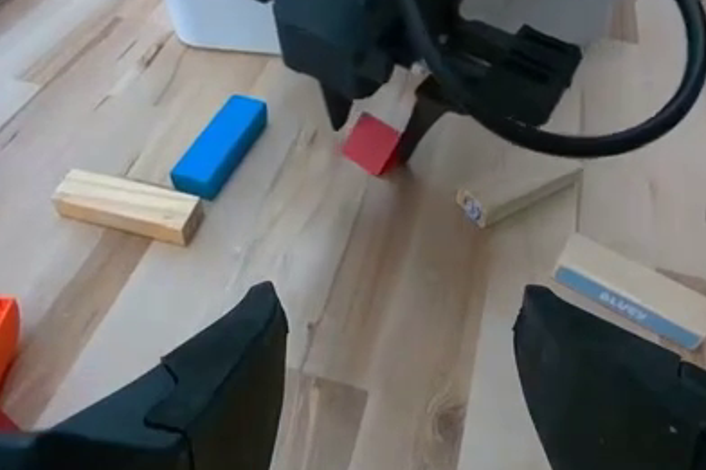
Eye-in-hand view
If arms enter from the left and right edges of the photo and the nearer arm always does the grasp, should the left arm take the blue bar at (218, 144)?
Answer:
Yes
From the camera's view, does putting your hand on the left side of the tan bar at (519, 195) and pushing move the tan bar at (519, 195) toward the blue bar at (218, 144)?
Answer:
No
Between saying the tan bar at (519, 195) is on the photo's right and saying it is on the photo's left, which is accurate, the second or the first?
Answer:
The first
